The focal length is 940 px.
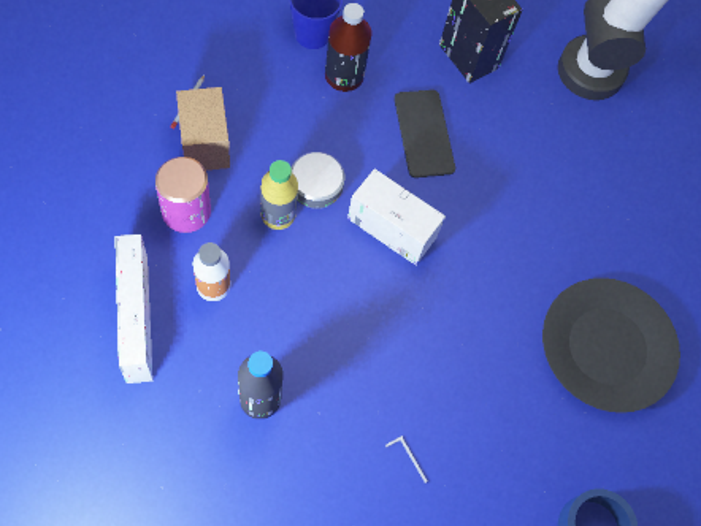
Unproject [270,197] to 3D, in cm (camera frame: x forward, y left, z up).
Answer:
(135.0, 11.5, 9.4)

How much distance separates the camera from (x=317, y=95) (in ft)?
5.058

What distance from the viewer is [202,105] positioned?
1416mm

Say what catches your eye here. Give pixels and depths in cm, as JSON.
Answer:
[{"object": "can", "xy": [183, 194], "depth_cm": 133.1}, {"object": "bottle", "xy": [348, 49], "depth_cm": 144.2}, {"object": "box", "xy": [134, 309], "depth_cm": 128.2}]

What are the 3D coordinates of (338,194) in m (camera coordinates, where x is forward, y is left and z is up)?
(1.449, 0.018, 0.106)

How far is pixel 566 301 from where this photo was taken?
1.423m

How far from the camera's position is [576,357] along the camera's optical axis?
1.401 meters

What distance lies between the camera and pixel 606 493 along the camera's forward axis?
128.3 centimetres

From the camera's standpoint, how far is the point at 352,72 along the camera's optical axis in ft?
4.918

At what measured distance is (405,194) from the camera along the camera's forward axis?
1396 mm

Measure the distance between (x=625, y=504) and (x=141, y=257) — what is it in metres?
0.738

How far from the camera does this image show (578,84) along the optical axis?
61.42 inches
